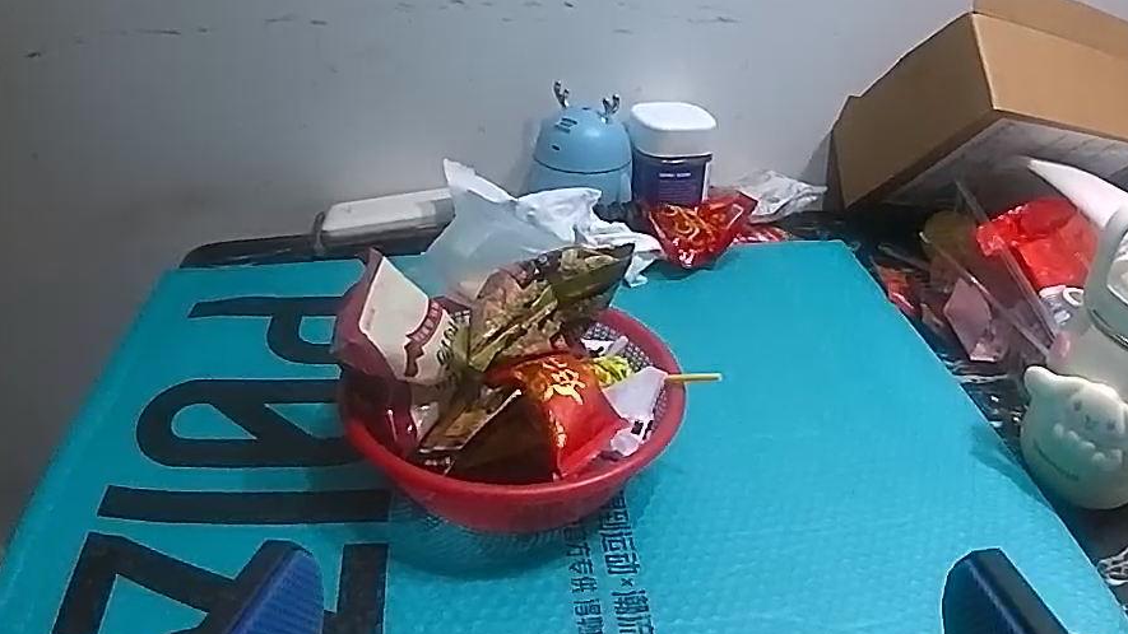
<question>Is the white-lidded jar more than 200 mm in width?
[A] No
[B] Yes</question>
<answer>A</answer>
<question>How far is the red foil snack packet at 690,234 to the red basket at 513,511?
[A] 325 mm
[B] 687 mm</question>
<answer>A</answer>
<question>the white-lidded jar or the red basket nearer to camera
[A] the white-lidded jar
[B] the red basket</question>
<answer>B</answer>
